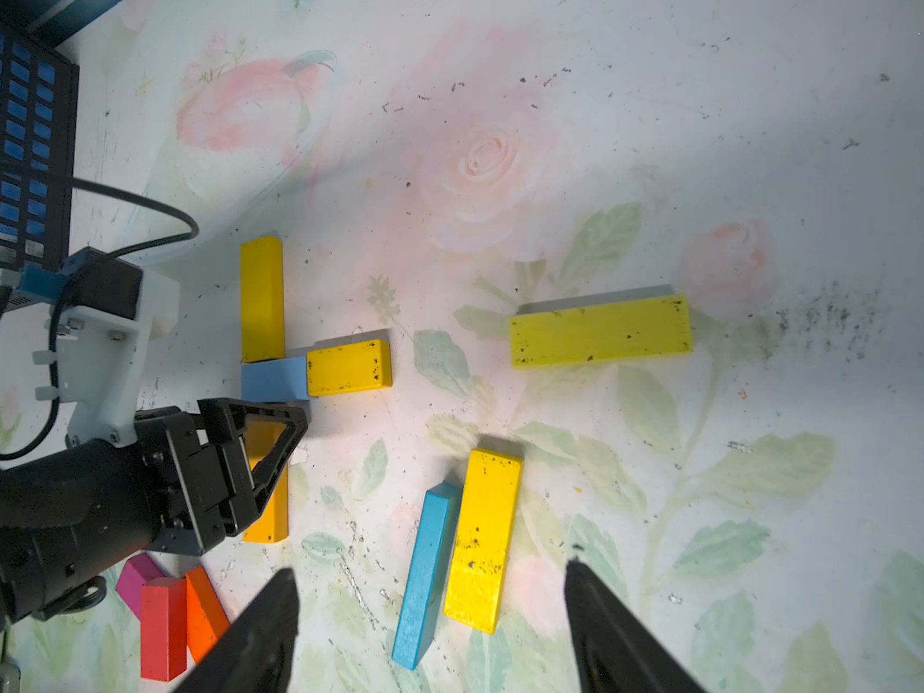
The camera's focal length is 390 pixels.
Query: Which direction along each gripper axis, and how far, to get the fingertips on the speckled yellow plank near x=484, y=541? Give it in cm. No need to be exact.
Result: Move the gripper 4 centimetres right, 10 centimetres down and 9 centimetres forward.
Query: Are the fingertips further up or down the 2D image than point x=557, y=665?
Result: In the 2D image, the fingertips appear further up.
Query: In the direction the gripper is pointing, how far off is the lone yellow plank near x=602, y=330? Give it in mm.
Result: About 131 millimetres, forward only.
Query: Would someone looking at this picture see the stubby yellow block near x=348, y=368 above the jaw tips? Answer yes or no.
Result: Yes.
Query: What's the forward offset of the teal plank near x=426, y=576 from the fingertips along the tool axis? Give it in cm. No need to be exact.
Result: Close to 8 centimetres.
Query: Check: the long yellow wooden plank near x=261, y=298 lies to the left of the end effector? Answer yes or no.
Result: yes
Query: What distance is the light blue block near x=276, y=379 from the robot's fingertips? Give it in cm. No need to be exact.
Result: I estimate 22 centimetres.
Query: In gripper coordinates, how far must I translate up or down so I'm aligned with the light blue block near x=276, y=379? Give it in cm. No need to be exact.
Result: For the arm to point straight at the light blue block near x=276, y=379, its up/down shift in gripper coordinates is 5 centimetres down.
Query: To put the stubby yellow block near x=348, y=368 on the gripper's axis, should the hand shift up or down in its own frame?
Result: In gripper coordinates, the vertical direction toward the stubby yellow block near x=348, y=368 is down.
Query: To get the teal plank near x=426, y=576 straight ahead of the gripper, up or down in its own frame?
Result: In the end effector's frame, pointing straight at the teal plank near x=426, y=576 requires the gripper to move down.
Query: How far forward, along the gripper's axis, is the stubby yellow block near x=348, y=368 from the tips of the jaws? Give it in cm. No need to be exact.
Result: 17 centimetres.
